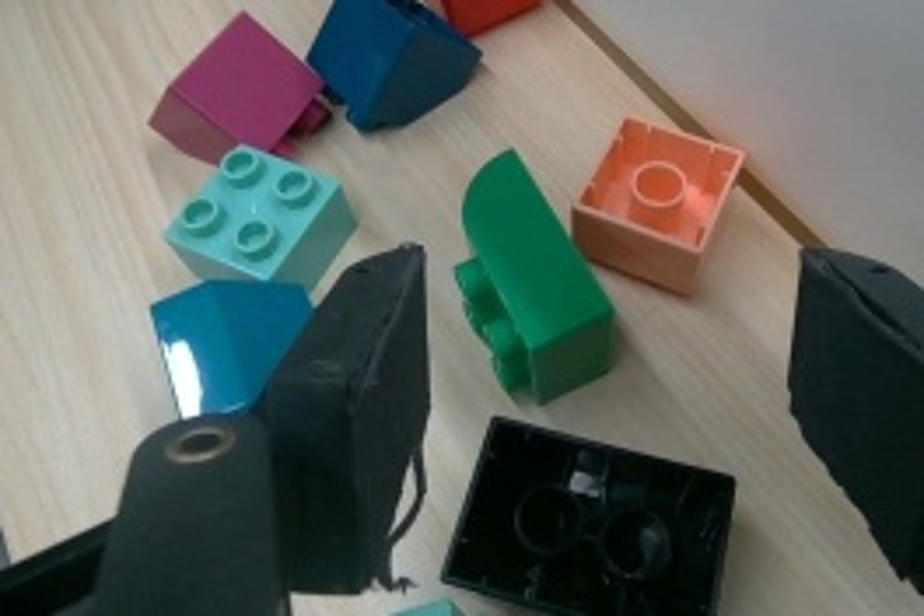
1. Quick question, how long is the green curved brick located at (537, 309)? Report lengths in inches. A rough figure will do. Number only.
2
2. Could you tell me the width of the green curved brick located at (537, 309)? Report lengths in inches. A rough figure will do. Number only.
1
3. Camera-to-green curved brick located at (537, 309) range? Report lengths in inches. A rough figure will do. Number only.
6
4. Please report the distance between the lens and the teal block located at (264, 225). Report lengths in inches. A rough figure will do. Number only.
7
